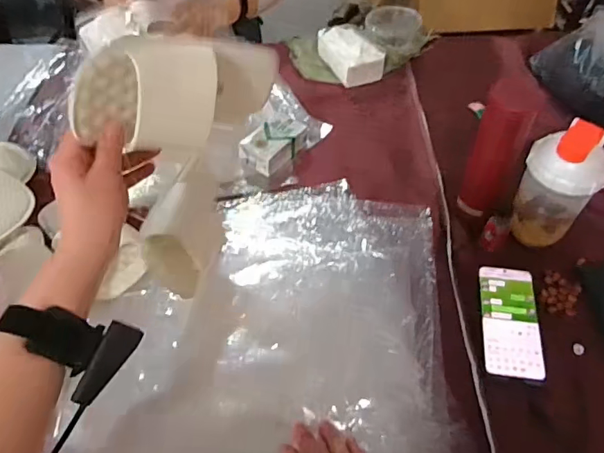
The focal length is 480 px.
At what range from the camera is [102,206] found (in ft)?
1.342

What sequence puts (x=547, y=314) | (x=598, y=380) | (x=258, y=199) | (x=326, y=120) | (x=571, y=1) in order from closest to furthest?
(x=598, y=380), (x=547, y=314), (x=258, y=199), (x=326, y=120), (x=571, y=1)

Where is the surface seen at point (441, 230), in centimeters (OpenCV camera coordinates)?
(21.3, 0.6, 72.7)

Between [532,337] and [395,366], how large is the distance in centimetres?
19.3

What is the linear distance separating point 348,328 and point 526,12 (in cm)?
147.9

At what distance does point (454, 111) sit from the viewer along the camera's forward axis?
91.6cm

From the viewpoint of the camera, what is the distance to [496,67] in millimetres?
1006

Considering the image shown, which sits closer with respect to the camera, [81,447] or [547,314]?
[81,447]

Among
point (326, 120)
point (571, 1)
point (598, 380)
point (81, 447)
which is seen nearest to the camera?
point (81, 447)

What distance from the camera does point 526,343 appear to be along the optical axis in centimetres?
60.9

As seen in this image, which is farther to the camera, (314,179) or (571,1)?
(571,1)

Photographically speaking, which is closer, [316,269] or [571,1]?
[316,269]

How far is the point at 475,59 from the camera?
3.381ft

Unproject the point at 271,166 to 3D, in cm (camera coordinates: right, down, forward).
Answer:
(-5.1, -10.1, 81.3)

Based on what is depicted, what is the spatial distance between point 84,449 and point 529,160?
25.05 inches

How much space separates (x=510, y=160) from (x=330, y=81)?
1.578ft

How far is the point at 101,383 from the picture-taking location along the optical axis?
411mm

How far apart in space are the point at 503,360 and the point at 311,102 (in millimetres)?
599

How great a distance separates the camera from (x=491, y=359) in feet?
1.971

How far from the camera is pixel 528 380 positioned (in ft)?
1.900

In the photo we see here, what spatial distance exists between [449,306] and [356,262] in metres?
0.139

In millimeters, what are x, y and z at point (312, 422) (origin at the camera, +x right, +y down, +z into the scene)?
(12, 219, 540)

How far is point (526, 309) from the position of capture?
0.638m
